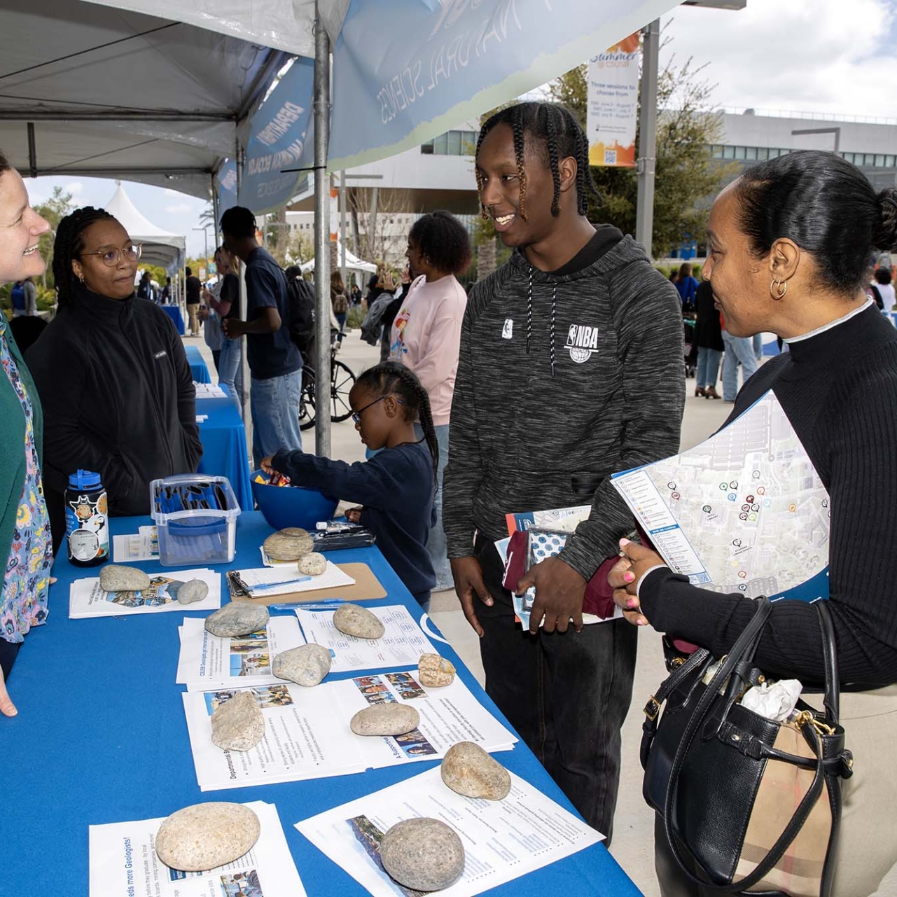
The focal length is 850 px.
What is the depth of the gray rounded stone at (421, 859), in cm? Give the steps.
Opposite edges: (379, 854), (464, 854)
True span ≈ 10.4 cm
Span in pixels = 464 − 379 = 85 px
Depth = focal length × true span / span in pixels = 850 × 10.4 / 85 = 104.0 cm
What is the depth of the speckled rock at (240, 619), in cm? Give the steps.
Opposite edges: (205, 620), (269, 618)
True span ≈ 13.3 cm
Span in pixels = √((269 − 205)² + (620 − 618)²) = 64 px
Depth = focal length × true span / span in pixels = 850 × 13.3 / 64 = 176.6 cm
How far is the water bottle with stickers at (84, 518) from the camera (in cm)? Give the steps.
Opposite edges: (84, 469), (89, 566)
True span ≈ 25.4 cm
Span in pixels = √((89 − 84)² + (566 − 469)²) = 97 px
Depth = focal length × true span / span in pixels = 850 × 25.4 / 97 = 222.6 cm
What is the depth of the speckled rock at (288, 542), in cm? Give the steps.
Opposite edges: (262, 545), (314, 545)
True span ≈ 13.7 cm
Span in pixels = 314 − 262 = 52 px
Depth = focal length × true span / span in pixels = 850 × 13.7 / 52 = 223.9 cm
